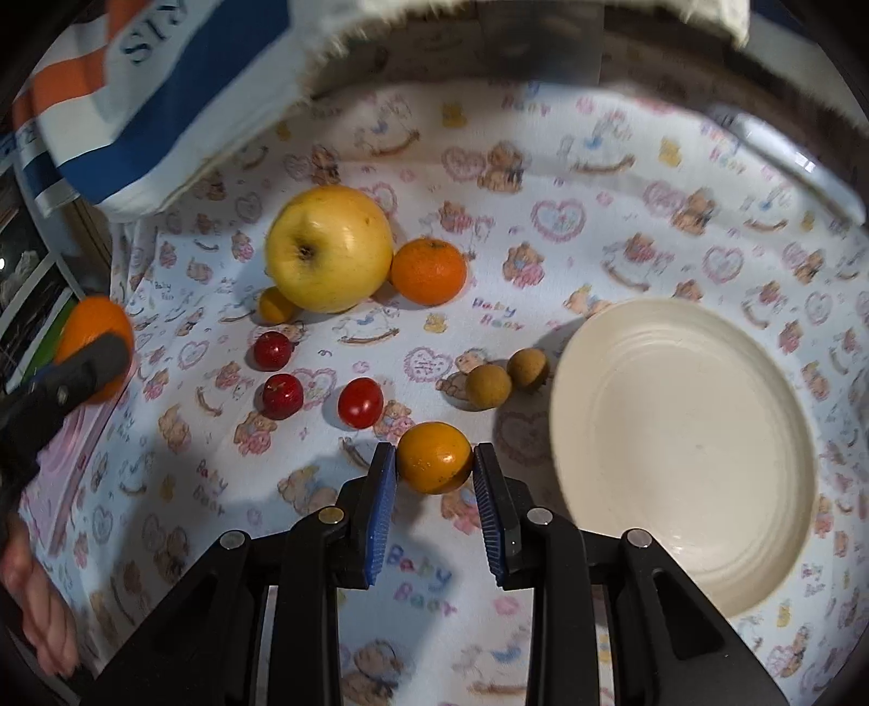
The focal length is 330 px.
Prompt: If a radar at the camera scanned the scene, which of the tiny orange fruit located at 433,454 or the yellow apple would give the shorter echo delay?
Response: the tiny orange fruit

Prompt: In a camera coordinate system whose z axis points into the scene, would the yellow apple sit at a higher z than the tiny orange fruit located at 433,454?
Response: yes

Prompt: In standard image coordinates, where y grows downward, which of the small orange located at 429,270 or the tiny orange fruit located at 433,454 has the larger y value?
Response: the tiny orange fruit

